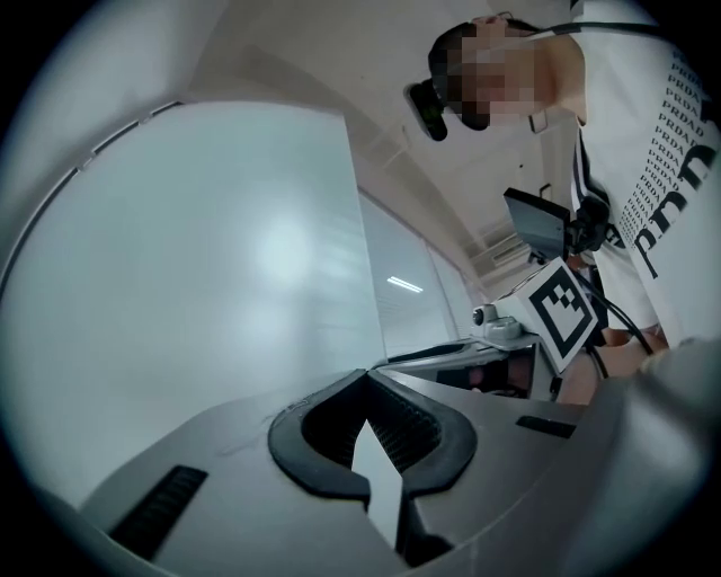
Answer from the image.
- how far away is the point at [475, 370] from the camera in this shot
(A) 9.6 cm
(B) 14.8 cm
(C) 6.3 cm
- A
